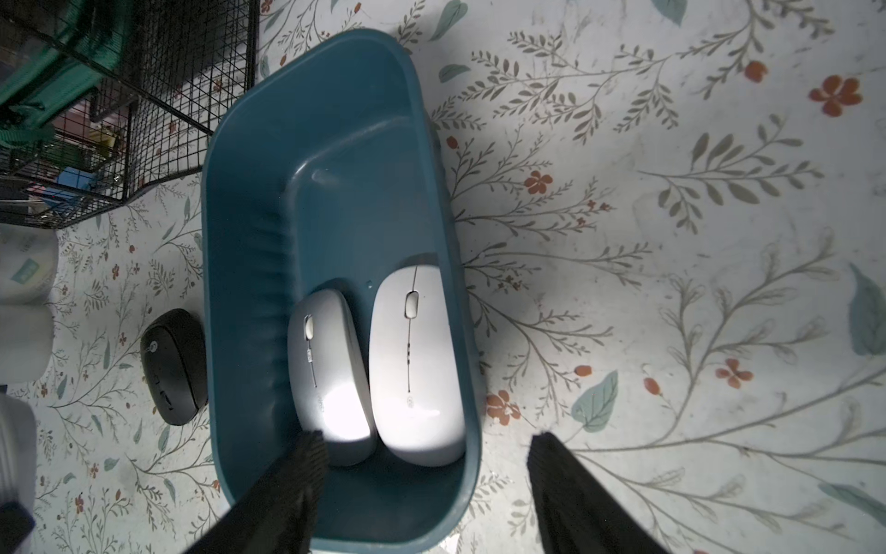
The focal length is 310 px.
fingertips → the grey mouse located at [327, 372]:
13.0 centimeters
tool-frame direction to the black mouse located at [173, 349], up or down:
Down
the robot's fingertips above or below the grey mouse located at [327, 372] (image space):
Below
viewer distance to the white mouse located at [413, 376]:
17.6 centimeters
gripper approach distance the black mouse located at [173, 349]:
15.2 centimeters
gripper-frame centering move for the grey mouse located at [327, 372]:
6.9 centimeters left / 6.0 centimeters down
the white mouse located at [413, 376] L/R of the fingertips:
Left
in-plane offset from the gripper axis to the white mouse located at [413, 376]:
1.0 centimeters left / 4.0 centimeters down
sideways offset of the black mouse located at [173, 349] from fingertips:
22.8 centimeters left
